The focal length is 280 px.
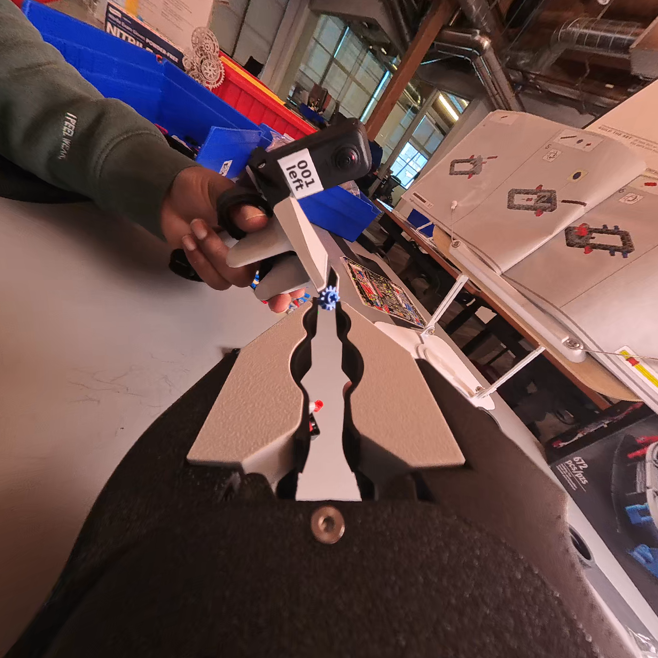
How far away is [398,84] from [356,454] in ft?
17.166

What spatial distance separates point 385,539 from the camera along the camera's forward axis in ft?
0.156

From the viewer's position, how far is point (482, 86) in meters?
4.201

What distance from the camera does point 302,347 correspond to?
10.0 cm

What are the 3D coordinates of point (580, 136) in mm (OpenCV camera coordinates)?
(319, -244, 355)

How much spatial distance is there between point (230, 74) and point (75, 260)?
63.9 centimetres

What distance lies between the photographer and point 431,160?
4.909 meters

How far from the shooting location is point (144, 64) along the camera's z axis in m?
0.477

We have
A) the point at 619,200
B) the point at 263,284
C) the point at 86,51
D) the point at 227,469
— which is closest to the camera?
the point at 227,469

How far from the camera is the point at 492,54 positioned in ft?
11.038

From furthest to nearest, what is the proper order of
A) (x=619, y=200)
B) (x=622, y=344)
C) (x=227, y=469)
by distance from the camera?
(x=619, y=200)
(x=622, y=344)
(x=227, y=469)

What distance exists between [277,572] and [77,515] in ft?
0.470

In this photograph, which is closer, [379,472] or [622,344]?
[379,472]

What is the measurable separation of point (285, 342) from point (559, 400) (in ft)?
7.253

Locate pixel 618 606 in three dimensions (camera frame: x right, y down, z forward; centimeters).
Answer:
(30.3, 29.1, 29.4)

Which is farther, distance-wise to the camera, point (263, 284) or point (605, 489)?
point (605, 489)

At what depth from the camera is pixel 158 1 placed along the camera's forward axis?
0.801 m

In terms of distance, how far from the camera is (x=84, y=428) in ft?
0.497

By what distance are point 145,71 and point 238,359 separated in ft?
2.171

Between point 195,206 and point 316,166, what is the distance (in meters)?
0.110

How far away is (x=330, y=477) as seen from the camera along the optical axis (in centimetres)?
21.4

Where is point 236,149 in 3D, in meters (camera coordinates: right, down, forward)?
(-0.161, -0.311, 0.487)

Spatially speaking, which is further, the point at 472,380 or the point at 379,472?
the point at 472,380
